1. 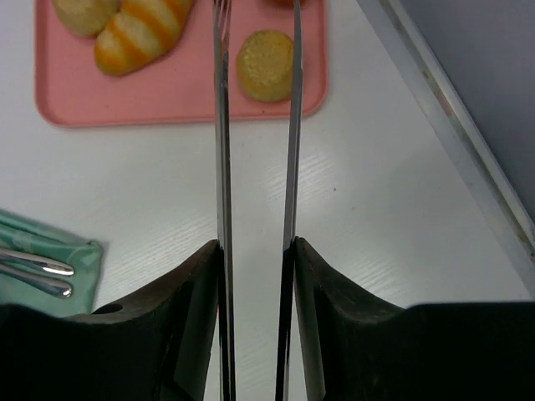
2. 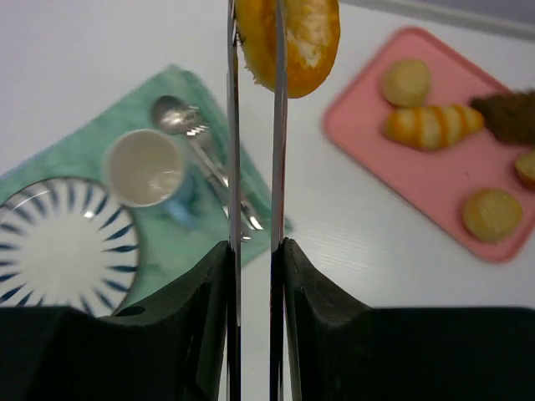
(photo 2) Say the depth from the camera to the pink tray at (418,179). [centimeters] Somewhere near 43.3 centimeters.
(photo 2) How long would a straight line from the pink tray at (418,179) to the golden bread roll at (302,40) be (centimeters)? About 33.4 centimeters apart.
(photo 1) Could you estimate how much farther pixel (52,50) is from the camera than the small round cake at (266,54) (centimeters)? Pixel (52,50) is 5.2 centimeters farther back.
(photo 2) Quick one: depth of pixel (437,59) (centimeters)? The camera is 46.5 centimeters from pixel (437,59).
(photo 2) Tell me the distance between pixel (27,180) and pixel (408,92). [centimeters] Around 50.6 centimeters.
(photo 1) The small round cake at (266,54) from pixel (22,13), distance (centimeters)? Best guess: 28.5 centimeters.
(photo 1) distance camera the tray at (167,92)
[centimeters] Estimated at 34.7 centimeters.
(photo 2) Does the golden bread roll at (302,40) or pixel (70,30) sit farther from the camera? Pixel (70,30) is further.
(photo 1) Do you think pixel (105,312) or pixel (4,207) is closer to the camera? Closer: pixel (105,312)
